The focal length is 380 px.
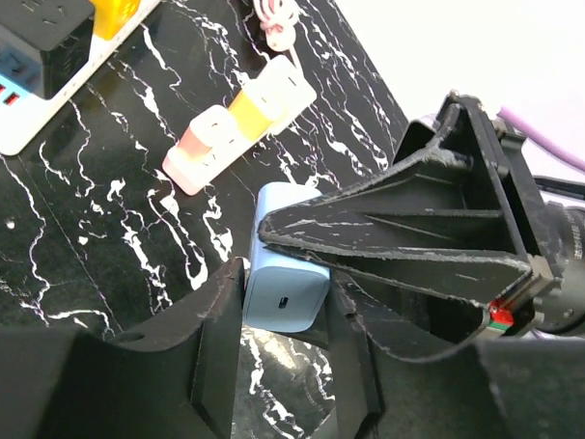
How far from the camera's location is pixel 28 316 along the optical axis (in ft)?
0.864

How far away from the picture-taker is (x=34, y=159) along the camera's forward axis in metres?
0.299

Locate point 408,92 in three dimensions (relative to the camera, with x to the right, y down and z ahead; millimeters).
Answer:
(196, -215, 637)

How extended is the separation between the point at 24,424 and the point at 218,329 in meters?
0.064

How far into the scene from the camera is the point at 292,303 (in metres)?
0.130

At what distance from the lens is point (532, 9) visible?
0.492m

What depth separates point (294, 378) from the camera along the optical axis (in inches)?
14.11

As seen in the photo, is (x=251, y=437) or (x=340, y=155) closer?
(x=251, y=437)

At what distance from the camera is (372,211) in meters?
0.132

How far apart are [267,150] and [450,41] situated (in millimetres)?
353

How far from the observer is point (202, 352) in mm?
77

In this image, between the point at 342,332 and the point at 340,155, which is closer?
the point at 342,332

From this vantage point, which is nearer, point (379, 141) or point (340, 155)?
point (340, 155)

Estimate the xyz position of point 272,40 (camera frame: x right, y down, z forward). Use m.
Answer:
(-0.025, -0.225, 0.474)

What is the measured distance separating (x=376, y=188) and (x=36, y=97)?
0.282 metres

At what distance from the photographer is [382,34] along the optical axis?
62.6 centimetres

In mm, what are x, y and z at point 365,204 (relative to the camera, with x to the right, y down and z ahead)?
(26, -5, 136)

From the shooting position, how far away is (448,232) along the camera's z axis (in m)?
0.130

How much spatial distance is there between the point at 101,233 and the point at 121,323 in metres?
0.076

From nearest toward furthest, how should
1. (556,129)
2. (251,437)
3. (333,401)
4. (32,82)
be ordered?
(32,82) → (251,437) → (333,401) → (556,129)

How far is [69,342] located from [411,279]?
10.1 cm

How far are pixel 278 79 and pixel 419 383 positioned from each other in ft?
1.158

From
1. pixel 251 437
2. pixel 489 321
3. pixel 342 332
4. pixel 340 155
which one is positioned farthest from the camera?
pixel 340 155
